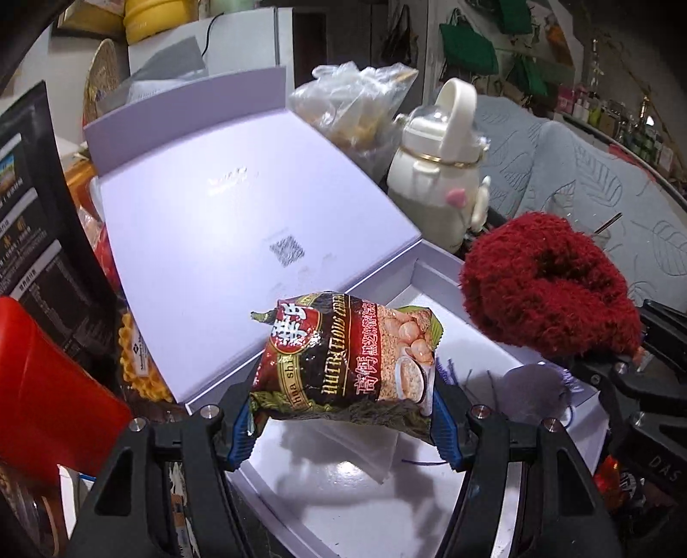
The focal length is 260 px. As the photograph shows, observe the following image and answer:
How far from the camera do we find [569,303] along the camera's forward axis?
71 millimetres

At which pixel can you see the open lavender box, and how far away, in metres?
[241, 223], 0.173 metres

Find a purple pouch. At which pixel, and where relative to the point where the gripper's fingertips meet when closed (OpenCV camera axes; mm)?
(533, 386), offset (134, 33, 10)

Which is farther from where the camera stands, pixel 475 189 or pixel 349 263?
pixel 475 189

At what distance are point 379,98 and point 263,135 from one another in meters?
0.15

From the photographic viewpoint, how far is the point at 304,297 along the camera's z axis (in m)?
0.10

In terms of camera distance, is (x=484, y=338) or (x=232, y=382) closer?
(x=232, y=382)

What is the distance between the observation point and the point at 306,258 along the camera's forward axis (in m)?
0.18

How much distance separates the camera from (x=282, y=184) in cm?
19.8

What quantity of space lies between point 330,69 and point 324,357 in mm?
362

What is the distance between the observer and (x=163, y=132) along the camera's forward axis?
17.3 centimetres

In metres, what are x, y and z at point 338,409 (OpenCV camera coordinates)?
(-0.001, 0.039, 0.081)

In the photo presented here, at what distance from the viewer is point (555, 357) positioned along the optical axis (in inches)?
3.16

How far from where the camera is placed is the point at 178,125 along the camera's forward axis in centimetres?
18.0

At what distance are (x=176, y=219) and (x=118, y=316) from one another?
106mm

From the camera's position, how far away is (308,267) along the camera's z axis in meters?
0.17

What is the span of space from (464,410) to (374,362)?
0.04 meters

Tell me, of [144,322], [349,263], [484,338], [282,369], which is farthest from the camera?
[484,338]

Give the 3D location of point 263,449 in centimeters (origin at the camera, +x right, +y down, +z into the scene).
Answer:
(-5.3, 10.8, 15.0)
